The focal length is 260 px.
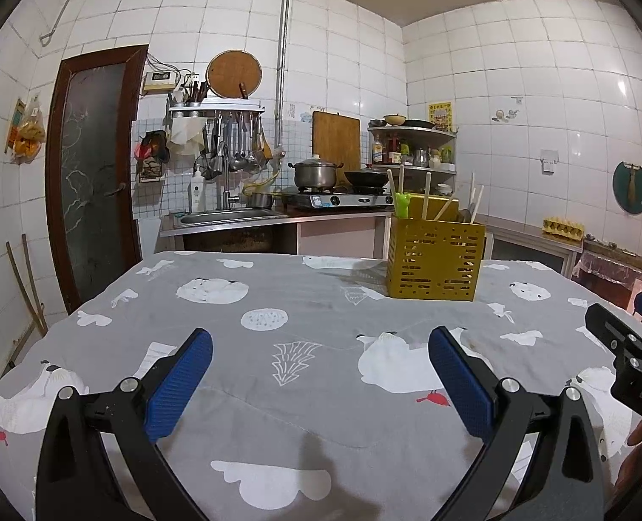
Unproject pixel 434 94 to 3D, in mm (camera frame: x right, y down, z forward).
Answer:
(1039, -1510, 1875)

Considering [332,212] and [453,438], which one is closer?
[453,438]

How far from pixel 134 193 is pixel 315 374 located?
1.546 metres

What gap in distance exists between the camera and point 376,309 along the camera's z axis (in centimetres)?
37.2

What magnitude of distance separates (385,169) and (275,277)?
1835 mm

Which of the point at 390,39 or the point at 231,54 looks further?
the point at 390,39

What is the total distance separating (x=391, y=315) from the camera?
1.160 feet

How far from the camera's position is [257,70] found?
1362 mm

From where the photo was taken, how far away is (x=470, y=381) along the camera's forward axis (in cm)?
6.9

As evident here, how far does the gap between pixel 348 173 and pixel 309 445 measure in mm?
1667

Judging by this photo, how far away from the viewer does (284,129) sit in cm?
161.3

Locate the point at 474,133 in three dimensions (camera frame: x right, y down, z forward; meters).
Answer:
(1.243, -1.022, 1.681)

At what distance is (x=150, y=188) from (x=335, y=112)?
142.0 cm

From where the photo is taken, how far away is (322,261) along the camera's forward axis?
0.551m

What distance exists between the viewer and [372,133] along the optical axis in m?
2.002

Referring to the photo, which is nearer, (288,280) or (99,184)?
(288,280)

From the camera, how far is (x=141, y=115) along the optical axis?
43.10 inches

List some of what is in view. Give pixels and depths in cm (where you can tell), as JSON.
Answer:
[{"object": "yellow slotted utensil holder", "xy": [435, 260], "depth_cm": 38.6}, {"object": "pot", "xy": [314, 173], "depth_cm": 141.4}, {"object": "sink counter", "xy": [229, 217]}]
